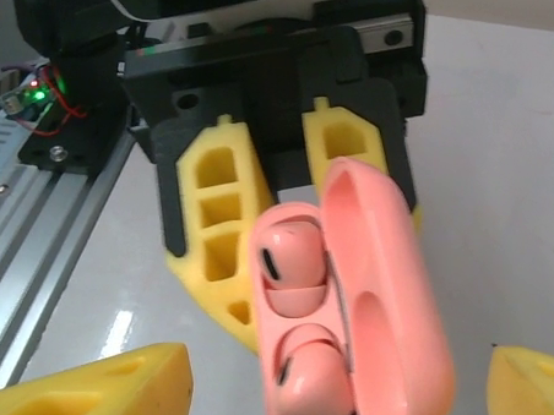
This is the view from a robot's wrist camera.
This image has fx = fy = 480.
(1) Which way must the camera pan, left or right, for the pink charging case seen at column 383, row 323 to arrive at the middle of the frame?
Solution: right
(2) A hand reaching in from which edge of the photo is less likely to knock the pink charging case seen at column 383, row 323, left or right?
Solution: left
